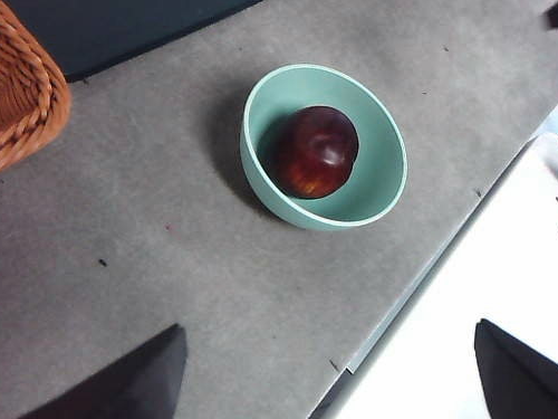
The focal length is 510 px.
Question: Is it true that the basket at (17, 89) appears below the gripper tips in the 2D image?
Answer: no

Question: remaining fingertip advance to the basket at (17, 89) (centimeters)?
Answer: 16.0cm

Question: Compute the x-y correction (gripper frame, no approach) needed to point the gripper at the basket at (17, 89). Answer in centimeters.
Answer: left by 16.2cm; up by 3.9cm

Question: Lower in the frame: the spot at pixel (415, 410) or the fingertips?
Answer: the spot at pixel (415, 410)

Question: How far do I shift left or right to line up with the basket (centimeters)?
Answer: left by 16.2cm

